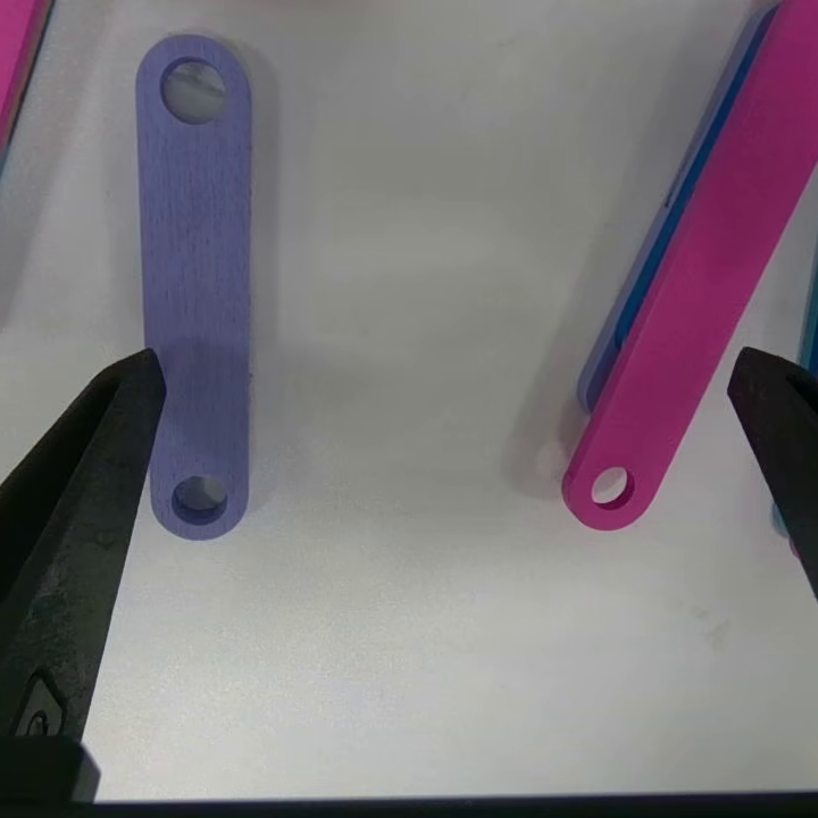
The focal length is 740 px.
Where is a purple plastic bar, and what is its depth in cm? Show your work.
Position in the image: (194, 157)
Opposite edges: (143, 287), (249, 287)
Size in pixels = 249 − 143 = 106 px
Physical size ≈ 1.8 cm
Depth = focal length × physical size ÷ size in pixels = 740 × 1.8 ÷ 106 = 12.6 cm
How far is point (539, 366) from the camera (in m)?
0.15
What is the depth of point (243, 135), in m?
0.12
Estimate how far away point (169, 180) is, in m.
0.12
